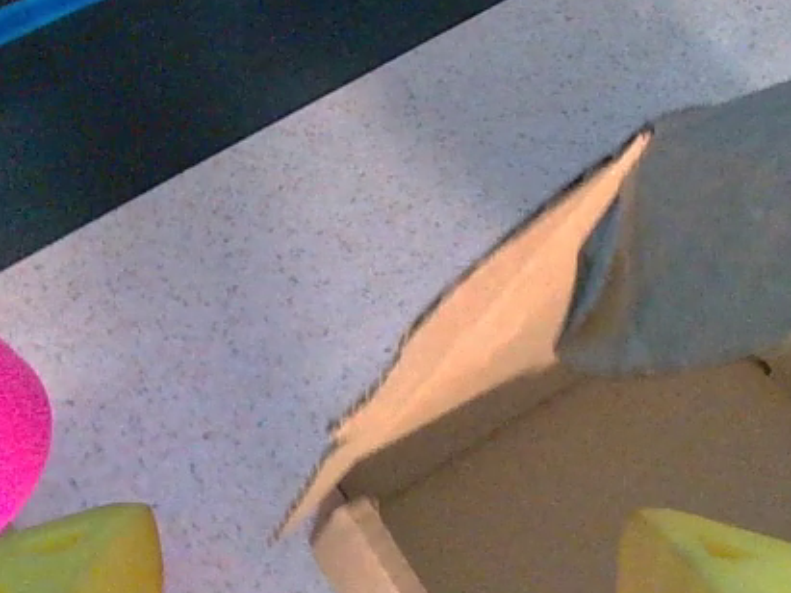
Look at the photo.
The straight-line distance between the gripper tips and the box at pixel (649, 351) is two inches.
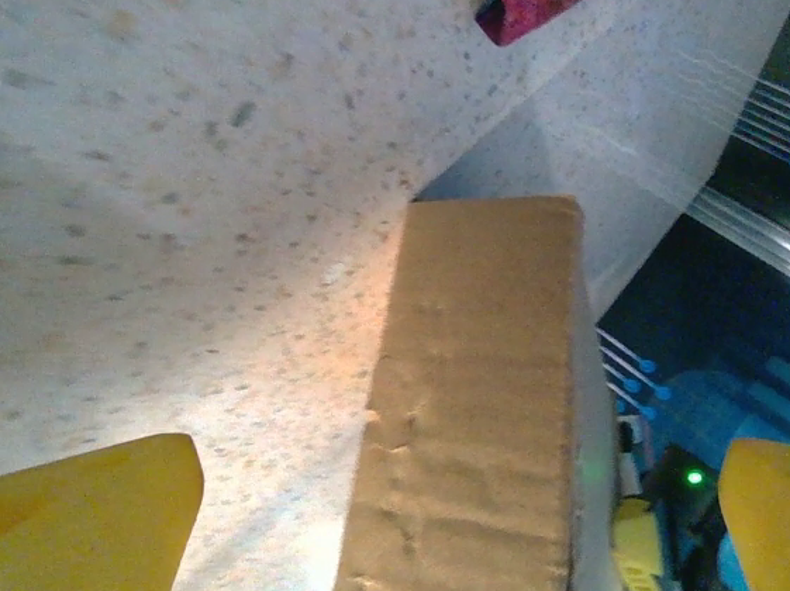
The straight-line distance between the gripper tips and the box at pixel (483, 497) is one inch.
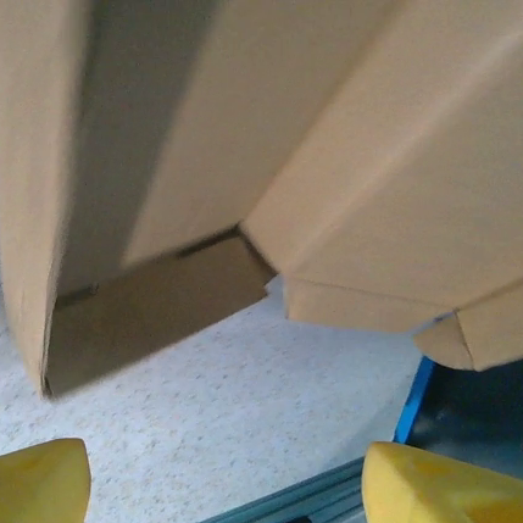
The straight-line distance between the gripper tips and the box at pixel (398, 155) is seven inches.
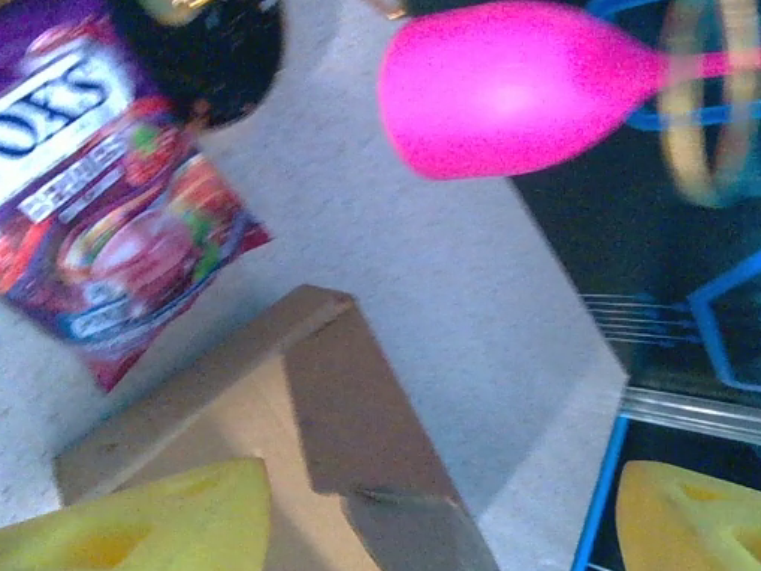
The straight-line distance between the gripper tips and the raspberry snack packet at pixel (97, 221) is ten inches.
